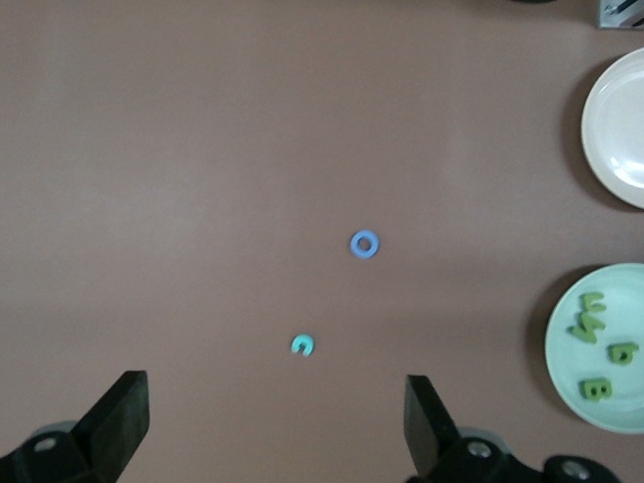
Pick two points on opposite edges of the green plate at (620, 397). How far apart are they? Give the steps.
Physical size ≈ 18.8 cm
Edges: (603, 268), (603, 427)
Apparent size = 427 - 268 = 159 px
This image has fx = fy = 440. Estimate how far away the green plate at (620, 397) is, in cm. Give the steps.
Depth = focal length * physical size / apparent size = 440 * 18.8 / 159 = 52.0 cm
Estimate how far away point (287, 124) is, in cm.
54.5
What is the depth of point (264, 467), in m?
0.544
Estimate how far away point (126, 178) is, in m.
0.549
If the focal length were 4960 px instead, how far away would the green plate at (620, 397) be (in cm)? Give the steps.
Depth = focal length * physical size / apparent size = 4960 * 18.8 / 159 = 586.5 cm
